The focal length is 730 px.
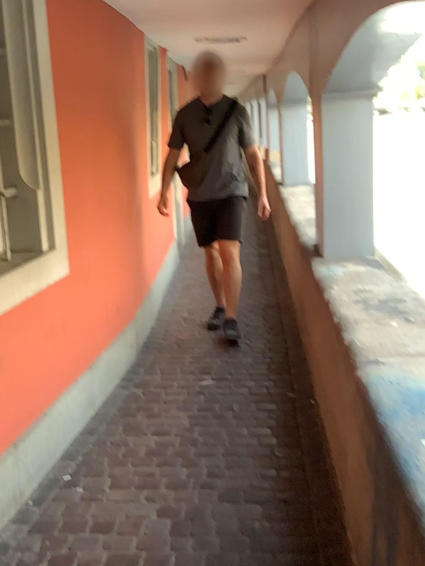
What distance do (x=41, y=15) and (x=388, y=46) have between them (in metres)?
1.37

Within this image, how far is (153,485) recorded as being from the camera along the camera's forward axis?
2826 millimetres

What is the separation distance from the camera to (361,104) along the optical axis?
3.67m

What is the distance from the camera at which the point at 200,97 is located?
14.5 ft

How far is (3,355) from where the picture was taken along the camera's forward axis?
2.63 metres

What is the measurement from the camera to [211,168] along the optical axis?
4481 mm

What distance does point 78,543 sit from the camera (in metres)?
2.47

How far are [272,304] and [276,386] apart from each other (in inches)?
47.8

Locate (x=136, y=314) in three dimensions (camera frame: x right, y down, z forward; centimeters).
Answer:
(-47, 20, 448)

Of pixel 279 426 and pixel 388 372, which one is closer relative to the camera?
pixel 388 372

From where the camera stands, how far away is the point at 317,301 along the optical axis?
339cm

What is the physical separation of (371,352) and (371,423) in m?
0.43

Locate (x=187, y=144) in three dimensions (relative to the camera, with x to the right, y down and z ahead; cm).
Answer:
(-15, -85, 445)

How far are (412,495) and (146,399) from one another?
225 cm

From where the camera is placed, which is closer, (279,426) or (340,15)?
(340,15)

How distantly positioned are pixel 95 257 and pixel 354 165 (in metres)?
1.41

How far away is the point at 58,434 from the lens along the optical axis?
10.1ft

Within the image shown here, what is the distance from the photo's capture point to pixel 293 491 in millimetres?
2757

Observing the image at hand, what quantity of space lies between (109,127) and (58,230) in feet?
3.13

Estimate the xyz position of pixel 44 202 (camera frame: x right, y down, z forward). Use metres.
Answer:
(-0.70, -0.33, 3.01)
